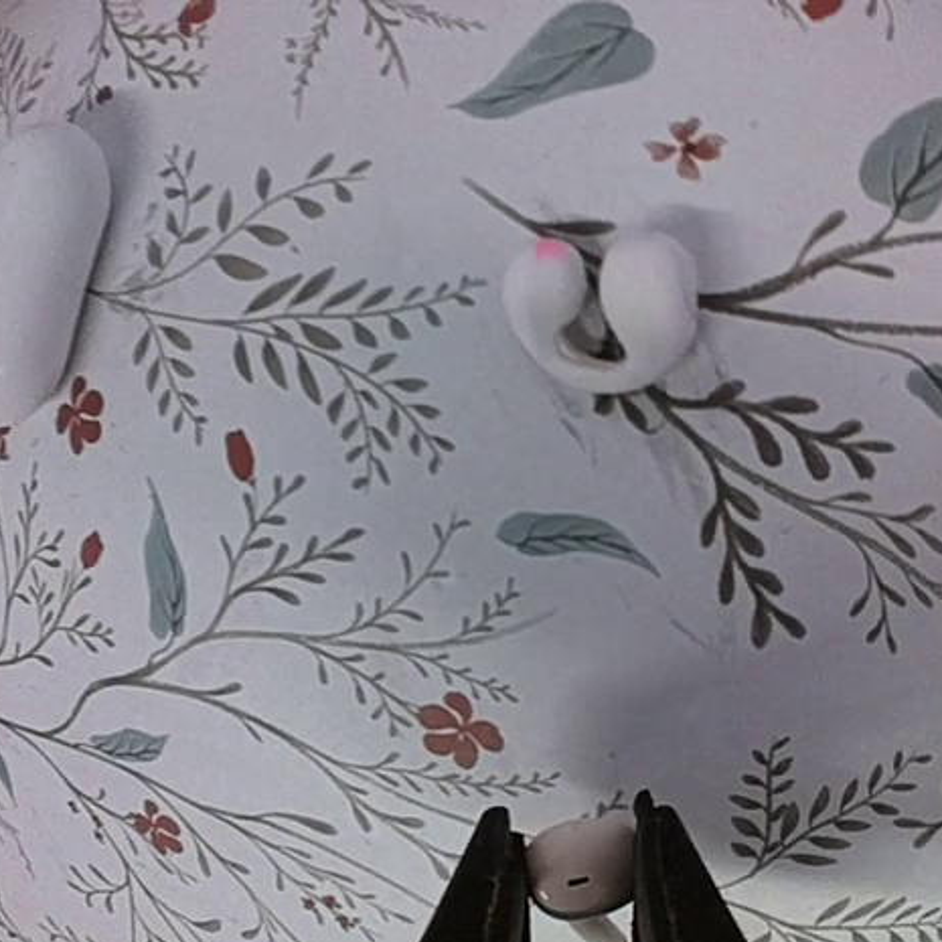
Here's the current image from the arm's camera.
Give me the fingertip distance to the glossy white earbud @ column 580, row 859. 0.016 m
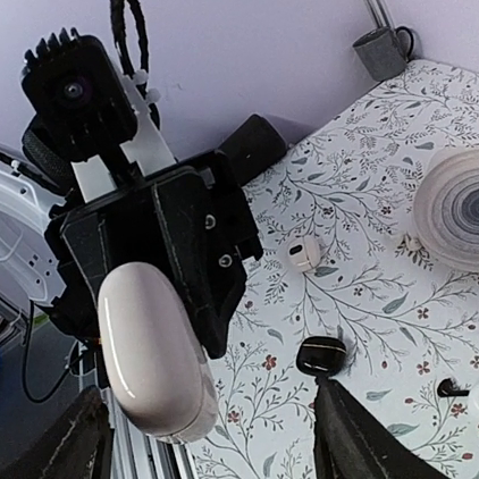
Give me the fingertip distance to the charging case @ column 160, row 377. 0.019 m
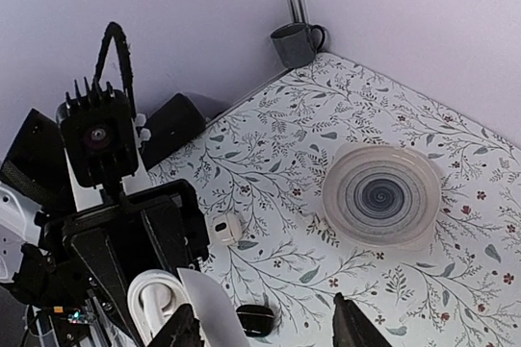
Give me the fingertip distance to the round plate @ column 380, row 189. 0.431 m
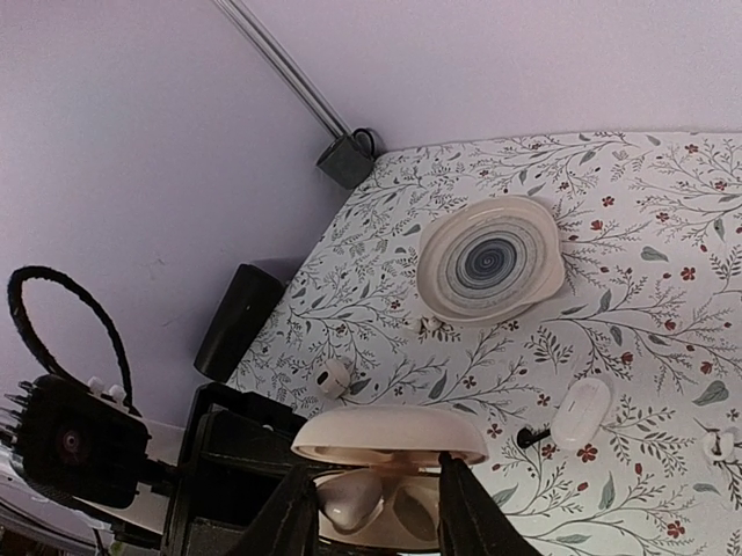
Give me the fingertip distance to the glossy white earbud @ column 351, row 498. 0.010 m
